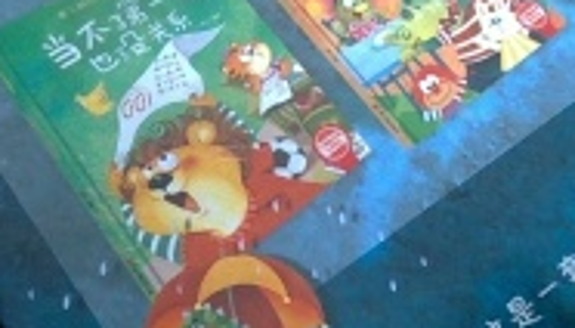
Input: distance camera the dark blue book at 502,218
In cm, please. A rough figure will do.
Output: 9
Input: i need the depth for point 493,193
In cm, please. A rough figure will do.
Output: 10
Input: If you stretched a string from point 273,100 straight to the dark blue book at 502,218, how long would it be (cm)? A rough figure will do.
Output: 4
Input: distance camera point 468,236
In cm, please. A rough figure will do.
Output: 9
